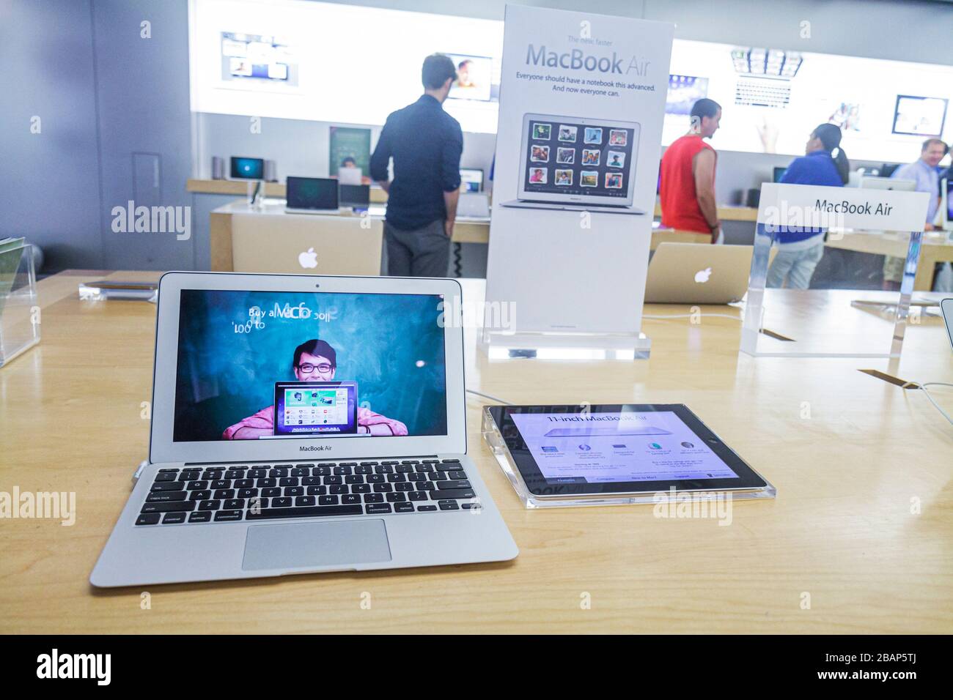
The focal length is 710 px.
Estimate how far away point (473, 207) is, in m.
4.512
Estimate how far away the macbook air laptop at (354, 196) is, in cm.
461.3
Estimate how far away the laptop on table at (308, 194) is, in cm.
367.0
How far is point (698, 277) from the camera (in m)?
2.080
